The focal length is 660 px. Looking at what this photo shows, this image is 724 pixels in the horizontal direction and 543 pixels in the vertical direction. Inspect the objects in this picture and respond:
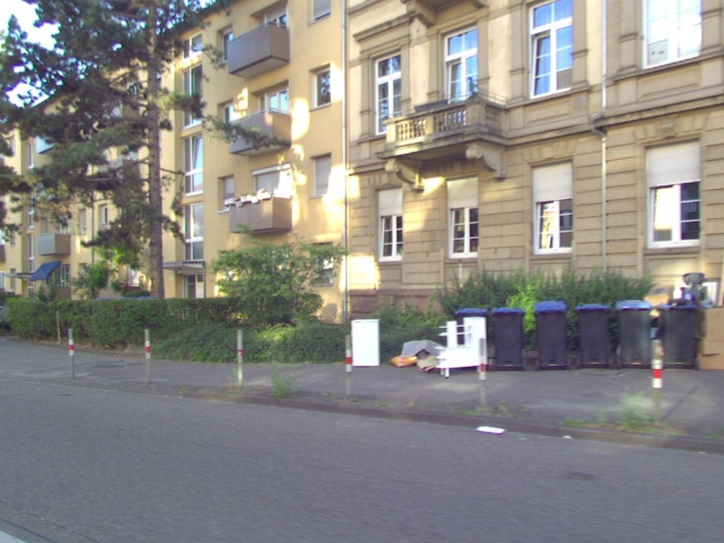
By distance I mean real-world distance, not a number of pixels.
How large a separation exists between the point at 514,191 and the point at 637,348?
20.2ft

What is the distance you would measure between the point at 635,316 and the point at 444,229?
756 cm

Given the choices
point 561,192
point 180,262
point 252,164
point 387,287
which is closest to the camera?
point 561,192

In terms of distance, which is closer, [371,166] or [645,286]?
[645,286]

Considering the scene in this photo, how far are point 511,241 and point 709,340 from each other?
20.2 ft

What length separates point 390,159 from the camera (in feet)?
57.4

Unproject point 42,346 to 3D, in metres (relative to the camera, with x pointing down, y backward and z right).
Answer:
(2.02, -18.32, -8.92)

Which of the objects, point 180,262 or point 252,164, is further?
point 180,262

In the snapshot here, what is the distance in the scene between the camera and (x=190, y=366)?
13.6 m

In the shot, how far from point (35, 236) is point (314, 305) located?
86.0 ft

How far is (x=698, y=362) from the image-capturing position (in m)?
10.8

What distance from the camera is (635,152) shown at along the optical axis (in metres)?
14.0

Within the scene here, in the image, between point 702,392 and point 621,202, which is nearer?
point 702,392

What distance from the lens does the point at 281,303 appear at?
1629 cm

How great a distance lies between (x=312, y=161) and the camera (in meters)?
21.7

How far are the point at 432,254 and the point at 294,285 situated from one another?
4.02 m

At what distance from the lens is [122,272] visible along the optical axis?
31.6 metres

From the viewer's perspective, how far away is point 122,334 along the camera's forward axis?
15.4 metres

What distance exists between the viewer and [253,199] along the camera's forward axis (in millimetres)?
22001

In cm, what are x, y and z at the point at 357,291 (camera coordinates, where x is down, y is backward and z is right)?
(59, -1986, -14)

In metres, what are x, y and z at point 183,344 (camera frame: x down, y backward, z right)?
(1.62, -14.96, -4.04)

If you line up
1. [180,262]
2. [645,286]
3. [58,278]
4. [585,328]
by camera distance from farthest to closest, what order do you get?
[58,278] → [180,262] → [645,286] → [585,328]

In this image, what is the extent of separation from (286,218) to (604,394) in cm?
1468
